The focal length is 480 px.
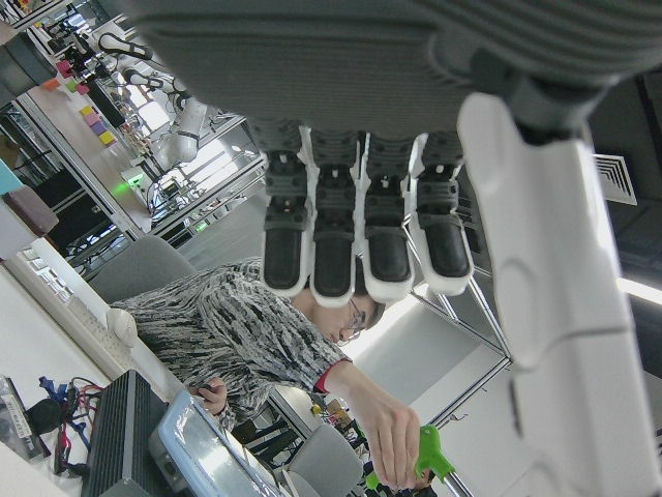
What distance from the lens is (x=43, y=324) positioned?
0.698 meters

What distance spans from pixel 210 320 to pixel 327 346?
28.9cm

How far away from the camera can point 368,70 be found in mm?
80

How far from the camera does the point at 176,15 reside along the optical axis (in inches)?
2.91

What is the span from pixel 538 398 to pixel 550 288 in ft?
0.053

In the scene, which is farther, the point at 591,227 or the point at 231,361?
the point at 231,361

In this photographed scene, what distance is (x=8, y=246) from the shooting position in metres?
0.544

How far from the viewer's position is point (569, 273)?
68 millimetres

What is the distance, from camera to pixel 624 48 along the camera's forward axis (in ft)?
0.208

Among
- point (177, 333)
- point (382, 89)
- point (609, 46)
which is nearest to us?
point (609, 46)

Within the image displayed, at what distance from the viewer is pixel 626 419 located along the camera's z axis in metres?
0.067

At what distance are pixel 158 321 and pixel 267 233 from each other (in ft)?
3.458

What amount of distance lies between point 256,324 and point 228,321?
0.232 feet

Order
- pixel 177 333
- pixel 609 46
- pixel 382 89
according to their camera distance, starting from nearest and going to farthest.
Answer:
pixel 609 46
pixel 382 89
pixel 177 333

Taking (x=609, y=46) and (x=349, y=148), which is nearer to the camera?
(x=609, y=46)

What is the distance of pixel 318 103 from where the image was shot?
0.292 ft

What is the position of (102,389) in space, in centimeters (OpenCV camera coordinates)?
(-33.7, 21.0, 70.0)

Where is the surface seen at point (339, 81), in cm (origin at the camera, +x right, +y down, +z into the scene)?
(0.1, -2.9, 8.3)

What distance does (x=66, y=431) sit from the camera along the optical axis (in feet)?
1.844

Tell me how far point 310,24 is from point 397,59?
0.015 m

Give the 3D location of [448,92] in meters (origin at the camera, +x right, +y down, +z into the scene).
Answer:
(0.021, -0.027, 0.085)

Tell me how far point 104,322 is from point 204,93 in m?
0.938

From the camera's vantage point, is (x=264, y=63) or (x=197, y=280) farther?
(x=197, y=280)
